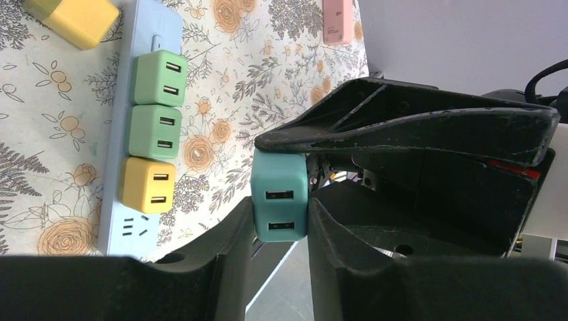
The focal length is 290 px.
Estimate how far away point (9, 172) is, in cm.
20.7
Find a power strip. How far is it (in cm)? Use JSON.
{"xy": [154, 30], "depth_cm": 25.1}
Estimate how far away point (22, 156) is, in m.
0.212
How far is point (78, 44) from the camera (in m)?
0.223
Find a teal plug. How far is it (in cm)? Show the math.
Position in the image: (280, 200)
Edge pixels: (279, 153), (279, 241)
Size in pixels = 241 − 153 = 88 px
Physical size ≈ 4.2 cm
Depth = focal length × physical size ÷ size in pixels = 290 × 4.2 ÷ 88 = 13.8 cm
